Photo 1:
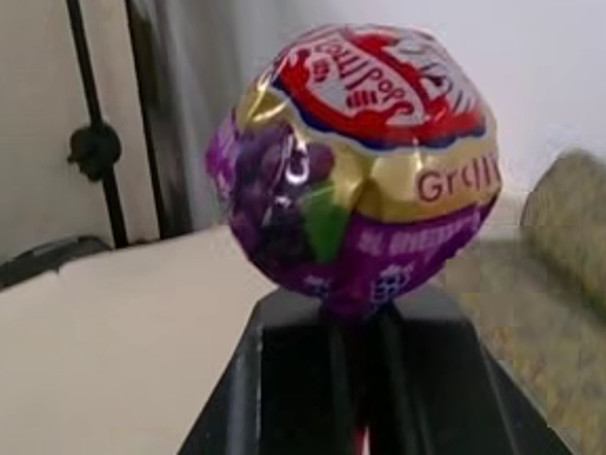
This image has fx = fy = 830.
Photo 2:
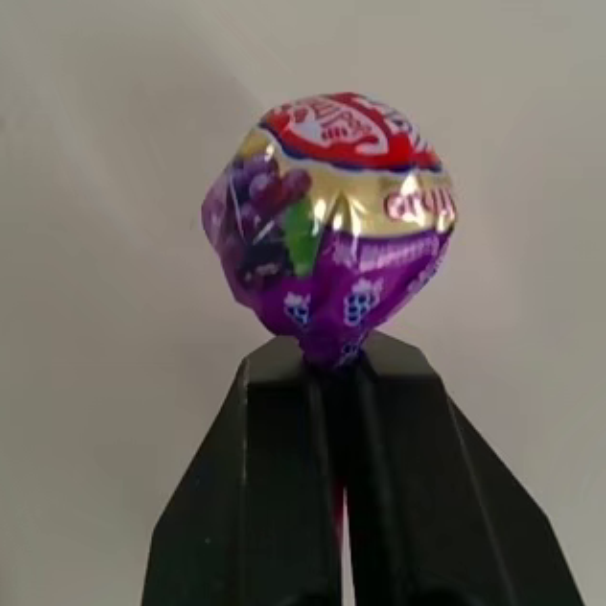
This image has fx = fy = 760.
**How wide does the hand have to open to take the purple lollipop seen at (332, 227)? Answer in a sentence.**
The estimated width of the purple lollipop seen at (332, 227) is 1.1 in.

